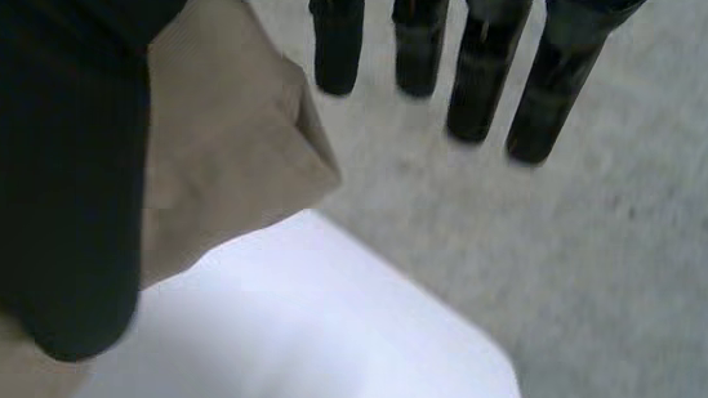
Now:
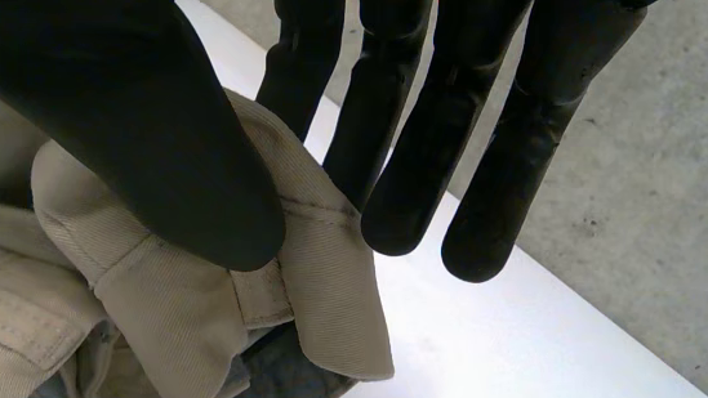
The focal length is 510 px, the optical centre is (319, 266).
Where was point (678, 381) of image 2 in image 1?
[336, 233]
